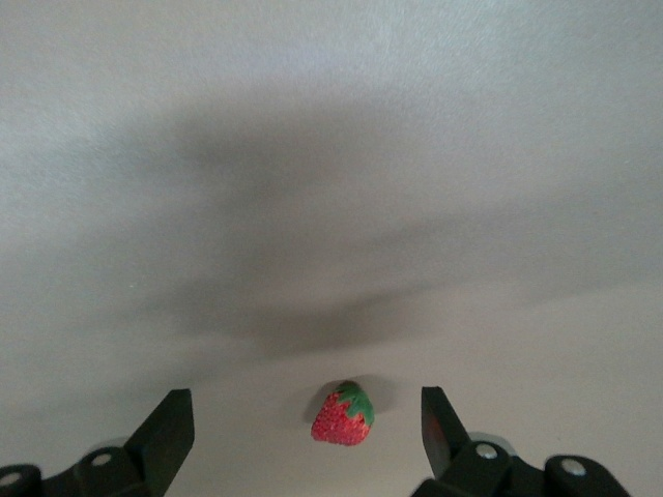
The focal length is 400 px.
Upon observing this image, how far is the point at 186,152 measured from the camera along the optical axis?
0.625 ft

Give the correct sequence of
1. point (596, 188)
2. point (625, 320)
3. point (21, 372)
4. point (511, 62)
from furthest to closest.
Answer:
point (21, 372)
point (625, 320)
point (596, 188)
point (511, 62)

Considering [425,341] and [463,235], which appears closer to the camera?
[463,235]

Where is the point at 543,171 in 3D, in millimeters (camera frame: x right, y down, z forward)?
(100, -38, 190)

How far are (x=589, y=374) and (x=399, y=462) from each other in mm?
131

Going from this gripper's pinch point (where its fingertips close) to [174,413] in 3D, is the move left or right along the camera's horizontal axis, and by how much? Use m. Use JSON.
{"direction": "left", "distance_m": 0.042}

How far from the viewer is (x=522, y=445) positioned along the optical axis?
25.8cm

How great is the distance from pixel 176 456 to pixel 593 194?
21.2cm

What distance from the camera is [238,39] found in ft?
0.562

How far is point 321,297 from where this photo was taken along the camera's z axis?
0.718 ft

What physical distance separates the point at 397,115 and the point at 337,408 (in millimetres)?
163

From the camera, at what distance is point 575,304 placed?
0.713ft

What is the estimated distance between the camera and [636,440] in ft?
0.832

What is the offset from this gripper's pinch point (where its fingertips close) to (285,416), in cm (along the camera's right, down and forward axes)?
(-2.0, 4.6, 8.9)

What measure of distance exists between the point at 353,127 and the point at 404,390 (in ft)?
0.515

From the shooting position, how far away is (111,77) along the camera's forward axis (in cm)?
17.8

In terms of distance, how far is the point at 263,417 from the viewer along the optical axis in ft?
0.831

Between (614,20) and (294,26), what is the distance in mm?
134

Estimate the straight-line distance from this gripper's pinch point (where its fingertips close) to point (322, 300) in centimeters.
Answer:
6.5

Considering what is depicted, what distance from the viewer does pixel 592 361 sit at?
0.232m

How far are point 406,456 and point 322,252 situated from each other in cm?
15.6

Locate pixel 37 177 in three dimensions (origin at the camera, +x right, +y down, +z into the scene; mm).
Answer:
(-147, -36, 196)

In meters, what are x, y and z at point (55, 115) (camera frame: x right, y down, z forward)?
(-0.130, -0.063, 0.185)

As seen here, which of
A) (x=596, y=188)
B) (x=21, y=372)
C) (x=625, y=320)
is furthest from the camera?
(x=21, y=372)

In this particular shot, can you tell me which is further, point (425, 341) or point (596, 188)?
point (425, 341)

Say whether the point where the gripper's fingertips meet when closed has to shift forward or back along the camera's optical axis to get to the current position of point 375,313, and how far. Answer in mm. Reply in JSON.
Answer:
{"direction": "forward", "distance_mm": 58}

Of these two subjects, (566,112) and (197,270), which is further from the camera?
(197,270)
